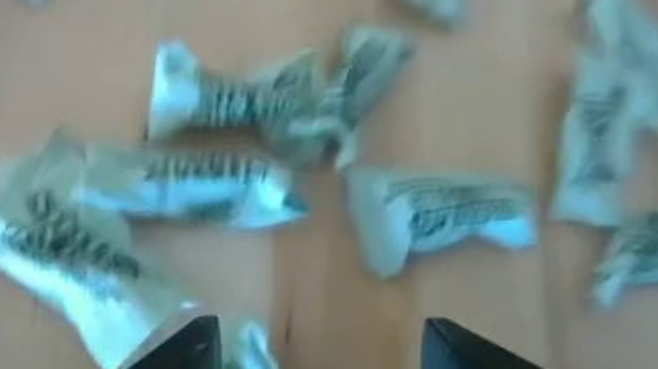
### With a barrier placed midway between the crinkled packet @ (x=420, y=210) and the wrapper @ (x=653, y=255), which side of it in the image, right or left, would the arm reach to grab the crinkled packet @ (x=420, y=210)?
left

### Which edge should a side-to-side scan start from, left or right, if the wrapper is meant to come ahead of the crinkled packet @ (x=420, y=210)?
right

